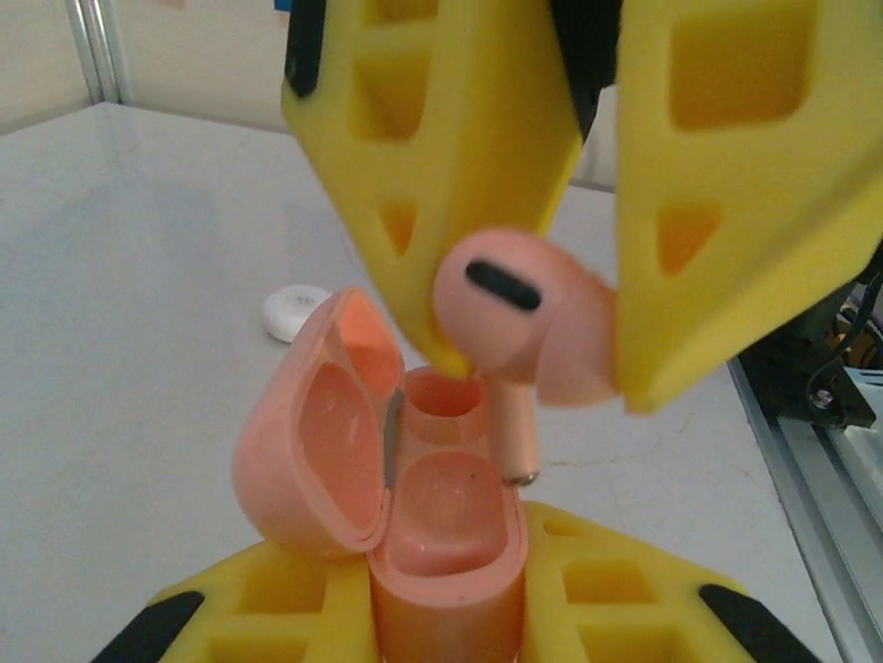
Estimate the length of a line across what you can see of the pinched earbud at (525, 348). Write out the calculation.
Physical size ≈ 1.4 cm
Edge pixels: (477, 368), (613, 314)
Size in the image = √((613 - 477)² + (368 - 314)²) = 146 px
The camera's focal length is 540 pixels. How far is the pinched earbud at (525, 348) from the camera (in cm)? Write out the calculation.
Distance from the camera = focal length × physical size / size in the image = 540 × 1.4 / 146 = 5.2 cm
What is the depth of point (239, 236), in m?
0.447
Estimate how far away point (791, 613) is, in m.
0.239
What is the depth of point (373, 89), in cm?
6.4
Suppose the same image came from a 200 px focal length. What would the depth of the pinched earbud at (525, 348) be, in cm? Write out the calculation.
Distance from the camera = focal length × physical size / size in the image = 200 × 1.4 / 146 = 1.9 cm
